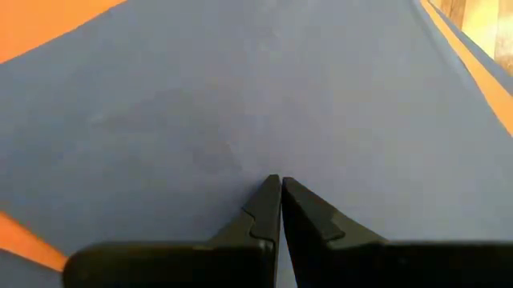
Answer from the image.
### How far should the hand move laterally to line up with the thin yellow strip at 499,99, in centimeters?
For the fingers to line up with the thin yellow strip at 499,99, the hand should shift 15.2 centimeters right.

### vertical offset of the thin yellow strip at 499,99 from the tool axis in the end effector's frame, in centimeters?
In the tool frame, the vertical correction needed to align with the thin yellow strip at 499,99 is 2.6 centimeters up.

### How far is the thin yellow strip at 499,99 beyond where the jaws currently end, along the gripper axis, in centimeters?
In the gripper's forward direction, the gap from the tips to the thin yellow strip at 499,99 measures 7.8 centimeters.

